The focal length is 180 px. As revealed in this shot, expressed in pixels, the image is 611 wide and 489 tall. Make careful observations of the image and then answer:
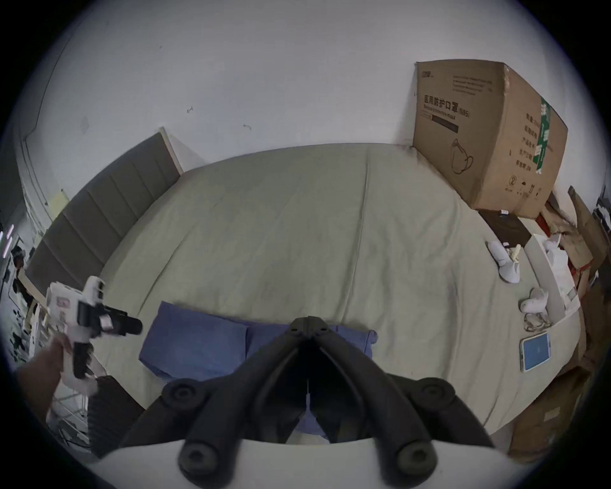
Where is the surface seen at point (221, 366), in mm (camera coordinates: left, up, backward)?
(139, -203, -235)

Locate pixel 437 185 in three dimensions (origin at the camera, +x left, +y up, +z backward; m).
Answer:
(-0.472, 0.212, -0.514)

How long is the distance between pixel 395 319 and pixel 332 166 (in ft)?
1.922

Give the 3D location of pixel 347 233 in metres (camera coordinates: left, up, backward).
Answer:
(-0.096, 0.027, -0.408)

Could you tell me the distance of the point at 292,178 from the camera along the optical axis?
62.6 cm

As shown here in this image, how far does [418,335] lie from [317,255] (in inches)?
9.81

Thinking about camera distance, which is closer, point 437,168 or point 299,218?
point 299,218

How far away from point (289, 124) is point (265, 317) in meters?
0.943

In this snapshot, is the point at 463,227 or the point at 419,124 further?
the point at 419,124

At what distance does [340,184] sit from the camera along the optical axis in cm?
55.9

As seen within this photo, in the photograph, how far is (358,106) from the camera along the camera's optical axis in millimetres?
723

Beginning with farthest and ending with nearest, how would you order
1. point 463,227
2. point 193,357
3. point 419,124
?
point 419,124, point 463,227, point 193,357

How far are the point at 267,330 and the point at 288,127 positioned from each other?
3.168 feet

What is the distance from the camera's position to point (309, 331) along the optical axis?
91 millimetres

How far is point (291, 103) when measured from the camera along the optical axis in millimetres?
745

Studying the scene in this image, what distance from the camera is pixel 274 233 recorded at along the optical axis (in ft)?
1.439

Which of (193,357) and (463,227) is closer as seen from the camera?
(193,357)

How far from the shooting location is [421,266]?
12.60 inches

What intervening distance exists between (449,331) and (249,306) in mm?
367

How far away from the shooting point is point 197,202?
629mm

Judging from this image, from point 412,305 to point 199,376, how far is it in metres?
0.393

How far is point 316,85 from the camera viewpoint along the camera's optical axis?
2.167 feet

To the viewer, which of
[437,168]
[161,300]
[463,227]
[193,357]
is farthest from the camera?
[437,168]
